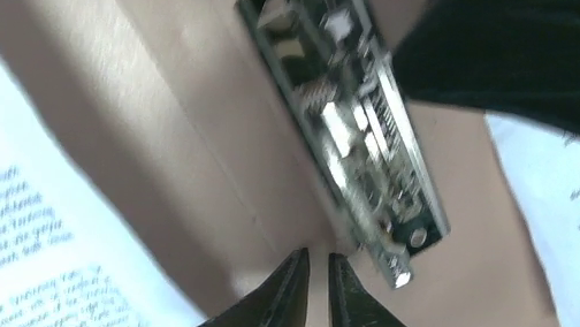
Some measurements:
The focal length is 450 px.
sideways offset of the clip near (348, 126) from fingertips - Right 1 cm.
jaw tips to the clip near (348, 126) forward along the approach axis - 2 cm.
